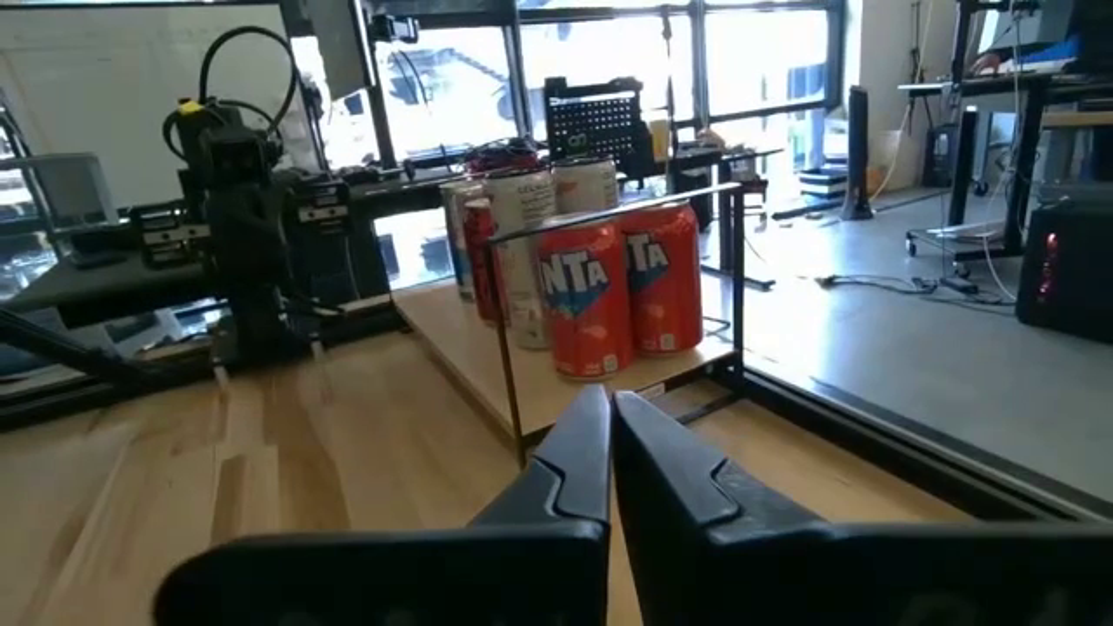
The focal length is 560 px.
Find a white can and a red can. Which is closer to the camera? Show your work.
White can: at (585, 176), depth ≈ 48.2 cm
Red can: at (658, 228), depth ≈ 41.8 cm
Comparison: 41.8 < 48.2
Closer: red can
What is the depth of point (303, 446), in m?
0.487
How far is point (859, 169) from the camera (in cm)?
443.9
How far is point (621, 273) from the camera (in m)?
0.417
